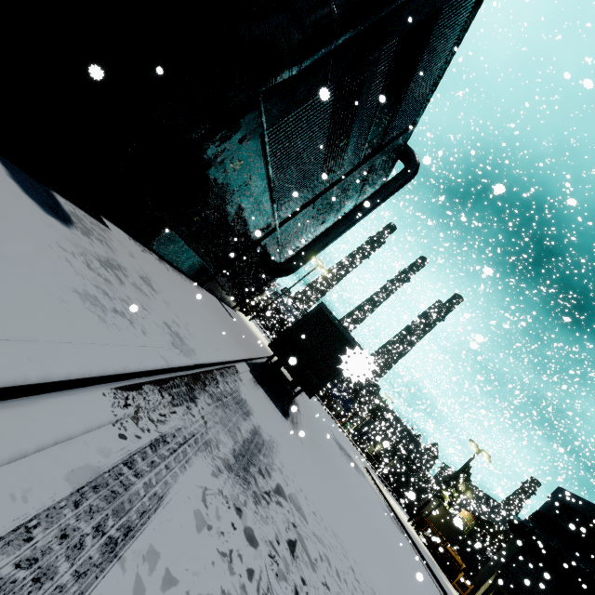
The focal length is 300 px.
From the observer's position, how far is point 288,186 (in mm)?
12984

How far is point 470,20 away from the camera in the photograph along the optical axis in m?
11.6

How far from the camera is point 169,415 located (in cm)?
396

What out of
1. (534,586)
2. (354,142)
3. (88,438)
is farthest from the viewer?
(534,586)

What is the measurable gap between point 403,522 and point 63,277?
1100 inches

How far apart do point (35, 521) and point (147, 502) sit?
3.21 feet

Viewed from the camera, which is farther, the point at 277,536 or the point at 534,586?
the point at 534,586

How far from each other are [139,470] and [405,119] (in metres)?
18.5

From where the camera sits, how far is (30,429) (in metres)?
2.01

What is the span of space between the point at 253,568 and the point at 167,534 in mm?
1306

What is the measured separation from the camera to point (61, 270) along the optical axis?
11.7 ft

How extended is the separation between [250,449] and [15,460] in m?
4.44

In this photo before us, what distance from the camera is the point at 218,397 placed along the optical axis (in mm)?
6246

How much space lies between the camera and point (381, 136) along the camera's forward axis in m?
15.8

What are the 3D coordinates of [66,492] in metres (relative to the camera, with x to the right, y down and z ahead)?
(-1.58, 1.33, 2.03)

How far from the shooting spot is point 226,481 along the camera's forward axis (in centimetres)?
405

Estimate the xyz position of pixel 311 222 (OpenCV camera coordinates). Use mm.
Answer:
(931, -4835, 19219)

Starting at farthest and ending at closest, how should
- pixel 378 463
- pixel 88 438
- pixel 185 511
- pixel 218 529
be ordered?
1. pixel 378 463
2. pixel 218 529
3. pixel 185 511
4. pixel 88 438

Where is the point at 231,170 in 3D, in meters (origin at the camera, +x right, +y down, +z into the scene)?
(-2.09, -4.05, 9.49)

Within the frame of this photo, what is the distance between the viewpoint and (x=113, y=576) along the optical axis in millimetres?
1913

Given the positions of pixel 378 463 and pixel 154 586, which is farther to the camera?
pixel 378 463

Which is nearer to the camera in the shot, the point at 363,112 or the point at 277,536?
the point at 277,536

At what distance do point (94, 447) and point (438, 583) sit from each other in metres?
21.6
